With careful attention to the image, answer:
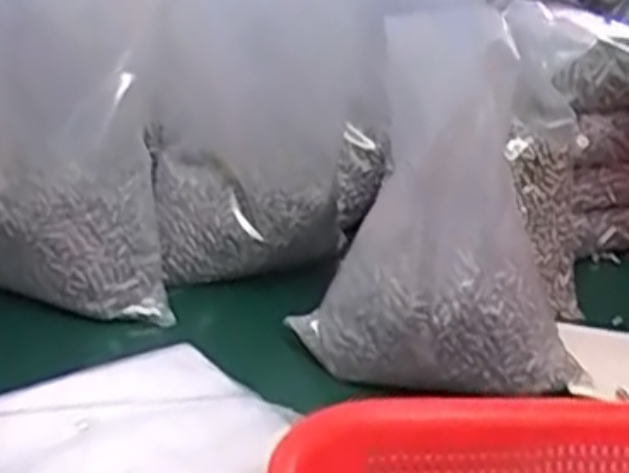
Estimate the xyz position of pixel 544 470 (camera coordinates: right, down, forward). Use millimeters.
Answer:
(97, 99, 412)

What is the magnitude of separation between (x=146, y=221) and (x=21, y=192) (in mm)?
77

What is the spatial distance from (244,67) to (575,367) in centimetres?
29.9

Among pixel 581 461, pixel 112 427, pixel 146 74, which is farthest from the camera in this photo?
pixel 146 74

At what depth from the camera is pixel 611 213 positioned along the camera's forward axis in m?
0.719

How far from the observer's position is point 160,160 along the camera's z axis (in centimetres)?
66.5

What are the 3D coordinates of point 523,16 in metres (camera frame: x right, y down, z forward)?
(0.131, -0.138, 0.604)

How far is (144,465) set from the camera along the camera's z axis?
1.475ft

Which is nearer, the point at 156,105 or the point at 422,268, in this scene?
the point at 422,268

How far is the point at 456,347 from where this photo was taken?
512 millimetres

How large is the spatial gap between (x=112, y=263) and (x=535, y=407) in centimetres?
29.4

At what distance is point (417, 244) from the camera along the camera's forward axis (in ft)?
1.629

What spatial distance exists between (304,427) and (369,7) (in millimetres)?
425

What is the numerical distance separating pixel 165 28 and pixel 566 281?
0.301 metres

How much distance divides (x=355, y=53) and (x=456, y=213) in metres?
0.277

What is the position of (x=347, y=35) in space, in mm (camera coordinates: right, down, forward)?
(24, -150, 724)

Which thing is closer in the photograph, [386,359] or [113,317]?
[386,359]

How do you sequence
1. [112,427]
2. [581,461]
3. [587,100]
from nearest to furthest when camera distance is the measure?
1. [581,461]
2. [112,427]
3. [587,100]

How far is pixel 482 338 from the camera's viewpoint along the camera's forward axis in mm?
513

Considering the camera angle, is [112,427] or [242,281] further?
[242,281]

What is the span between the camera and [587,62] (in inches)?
25.80

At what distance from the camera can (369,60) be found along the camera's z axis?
2.448ft

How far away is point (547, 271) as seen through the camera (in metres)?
0.613
